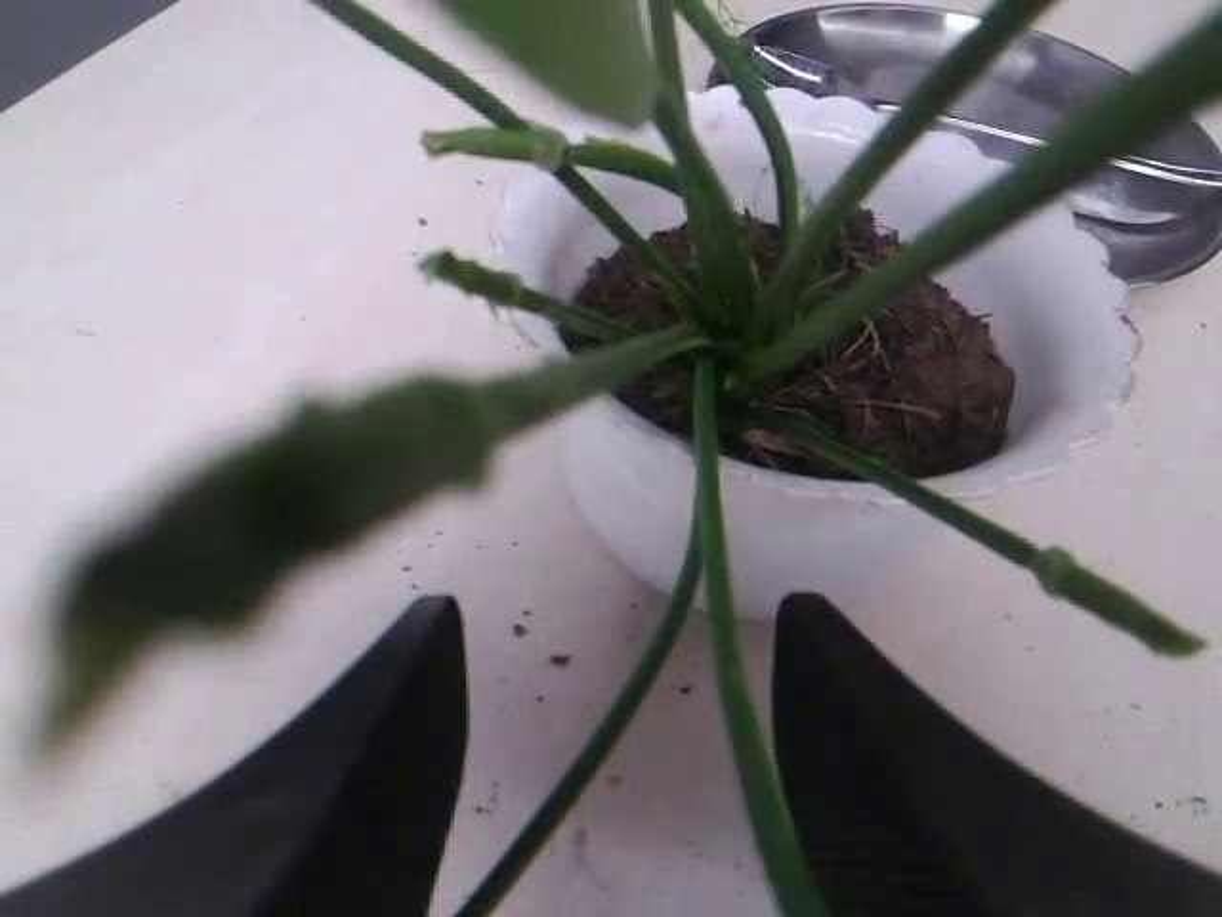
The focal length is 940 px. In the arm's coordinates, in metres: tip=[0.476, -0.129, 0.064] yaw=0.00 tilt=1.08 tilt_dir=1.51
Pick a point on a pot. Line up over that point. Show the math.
Pot: pixel (841, 535)
Where the gripper would land: (558, 873)
Offset right in the picture ≈ 0.043 m
Offset up in the picture ≈ 0.040 m
Picture right, in the arm's axes = (cos(yaw), sin(yaw)) = (cos(0.00), sin(0.00)) = (1.000, 0.000)
Picture up, in the arm's axes = (-sin(yaw), cos(yaw)) = (0.000, 1.000)
Move = offset right · picture right + offset up · picture up = 0.043 · (1.000, 0.000) + 0.040 · (0.000, 1.000) = (0.043, 0.040) m
New position = tip + move = (0.476, -0.129) + (0.043, 0.040) = (0.519, -0.089) m
Length of the move = √(0.043² + 0.040²) = 0.059 m
Lined up before moving (within 0.02 m)? 0.059 ≥ 0.02, so no
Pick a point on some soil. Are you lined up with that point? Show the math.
Soil: pixel (900, 373)
Where the gripper would land: (558, 873)
Offset right in the picture ≈ 0.062 m
Offset up in the picture ≈ 0.081 m
Picture right, in the arm's axes = (cos(yaw), sin(yaw)) = (cos(0.00), sin(0.00)) = (1.000, 0.000)
Picture up, in the arm's axes = (-sin(yaw), cos(yaw)) = (0.000, 1.000)
Move = offset right · picture right + offset up · picture up = 0.062 · (1.000, 0.000) + 0.081 · (0.000, 1.000) = (0.062, 0.081) m
New position = tip + move = (0.476, -0.129) + (0.062, 0.081) = (0.538, -0.048) m
Length of the move = √(0.062² + 0.081²) = 0.102 m
Lined up (within 0.02 m)? 0.102 ≥ 0.02, so no
